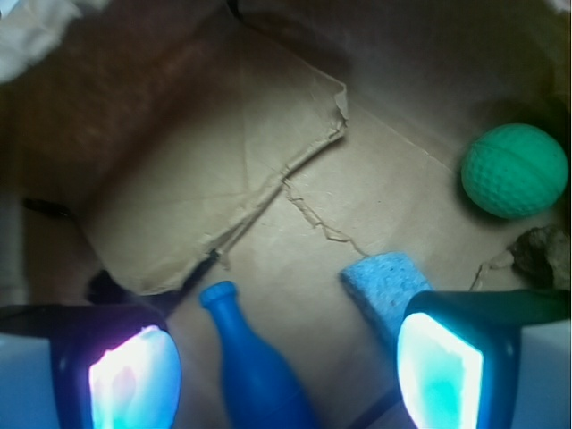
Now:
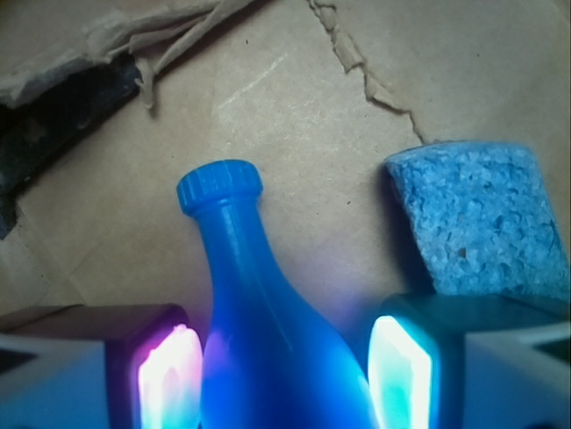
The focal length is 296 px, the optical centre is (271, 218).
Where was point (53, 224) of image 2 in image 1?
[187, 332]
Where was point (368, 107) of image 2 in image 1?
[329, 242]
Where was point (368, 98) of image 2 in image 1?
[327, 238]
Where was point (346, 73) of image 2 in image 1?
[314, 228]
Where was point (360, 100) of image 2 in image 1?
[324, 239]
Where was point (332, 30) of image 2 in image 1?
[302, 209]
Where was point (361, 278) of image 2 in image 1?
[345, 328]
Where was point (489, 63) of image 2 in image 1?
[386, 202]
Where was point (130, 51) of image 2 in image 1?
[214, 248]
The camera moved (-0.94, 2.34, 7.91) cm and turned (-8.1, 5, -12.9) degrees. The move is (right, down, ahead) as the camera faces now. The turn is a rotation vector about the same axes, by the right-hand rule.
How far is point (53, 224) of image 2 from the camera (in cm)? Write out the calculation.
Match in image 1: (187, 332)
Lens distortion: too large to triangulate
Depth ~ 7.5 cm
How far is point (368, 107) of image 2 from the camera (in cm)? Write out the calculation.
Match in image 1: (329, 242)
Lens distortion: small
Corrected for the turn = (329, 242) rotated by (8.1, -5, 12.9) degrees = (301, 210)
Shift in y = 210 - 107 = 103 px
Pixels from centre = 210 - 218 = -8 px
Depth = (focal length * move down - pixels from centre * move ahead) / shift = (296 * 2.34 - (-8) * 7.91) / 103 = (692.64 - (-63.28)) / 103 = 755.92 / 103 = 7.3 cm
